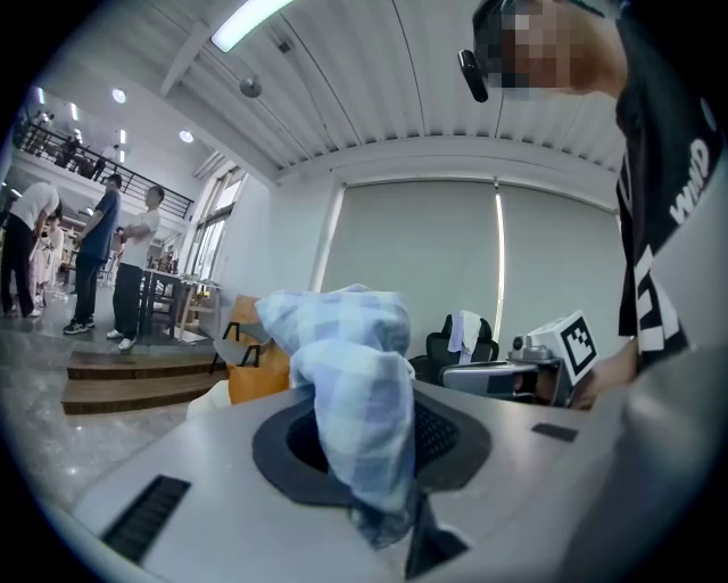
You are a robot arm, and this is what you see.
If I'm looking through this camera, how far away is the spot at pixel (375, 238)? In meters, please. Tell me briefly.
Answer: The camera is 1.67m from the spot at pixel (375, 238).
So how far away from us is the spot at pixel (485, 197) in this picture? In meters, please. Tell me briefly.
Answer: It's 1.38m away.
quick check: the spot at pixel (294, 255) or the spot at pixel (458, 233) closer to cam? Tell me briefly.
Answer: The spot at pixel (458, 233) is the nearer one.
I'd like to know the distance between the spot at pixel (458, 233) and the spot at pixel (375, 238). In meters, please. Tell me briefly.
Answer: Somewhere around 0.79m.
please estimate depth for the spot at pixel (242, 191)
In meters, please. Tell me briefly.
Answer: Somewhere near 2.50m.
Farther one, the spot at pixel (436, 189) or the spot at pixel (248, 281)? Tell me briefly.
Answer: The spot at pixel (248, 281) is more distant.
